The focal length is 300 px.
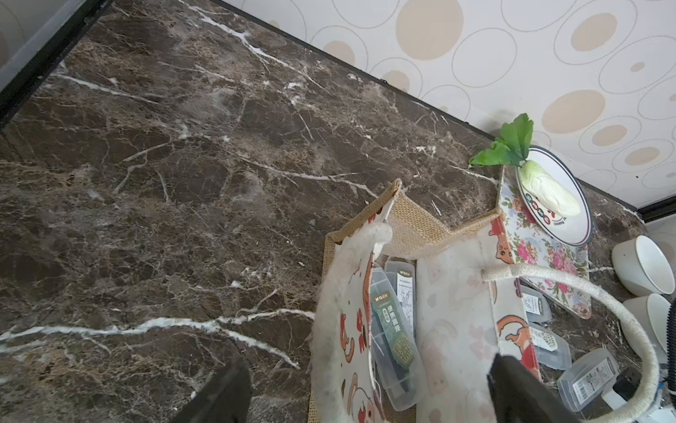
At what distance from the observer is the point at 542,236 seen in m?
0.501

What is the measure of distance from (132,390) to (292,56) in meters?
0.417

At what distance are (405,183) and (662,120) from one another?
1.787 ft

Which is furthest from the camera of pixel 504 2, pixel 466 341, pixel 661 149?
pixel 661 149

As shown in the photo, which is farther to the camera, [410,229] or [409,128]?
[409,128]

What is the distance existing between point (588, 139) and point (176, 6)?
770mm

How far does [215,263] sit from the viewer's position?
31.8 centimetres

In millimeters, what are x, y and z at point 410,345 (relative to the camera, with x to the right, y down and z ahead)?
(77, 130, 307)

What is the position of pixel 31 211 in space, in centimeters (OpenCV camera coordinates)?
(-26.0, 0.0, 28.7)

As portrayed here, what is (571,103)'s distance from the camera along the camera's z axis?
1.700 feet

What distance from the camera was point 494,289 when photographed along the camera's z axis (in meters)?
0.270

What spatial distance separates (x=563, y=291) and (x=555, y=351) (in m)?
0.115

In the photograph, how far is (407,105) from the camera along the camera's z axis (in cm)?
51.3

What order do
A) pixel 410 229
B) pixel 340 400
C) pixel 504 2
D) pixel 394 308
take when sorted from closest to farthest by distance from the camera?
pixel 340 400 → pixel 410 229 → pixel 394 308 → pixel 504 2

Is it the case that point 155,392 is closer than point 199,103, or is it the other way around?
point 155,392

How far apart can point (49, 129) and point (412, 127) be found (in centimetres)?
44.5

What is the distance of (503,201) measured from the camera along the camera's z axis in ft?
1.639

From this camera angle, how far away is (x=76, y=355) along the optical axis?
26.1cm

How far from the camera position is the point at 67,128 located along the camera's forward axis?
322mm

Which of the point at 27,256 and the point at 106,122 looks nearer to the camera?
the point at 27,256

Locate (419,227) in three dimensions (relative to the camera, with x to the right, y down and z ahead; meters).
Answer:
(0.072, 0.013, 0.255)

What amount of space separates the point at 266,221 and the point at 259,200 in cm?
2.6

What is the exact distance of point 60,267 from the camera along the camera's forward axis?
0.279 metres
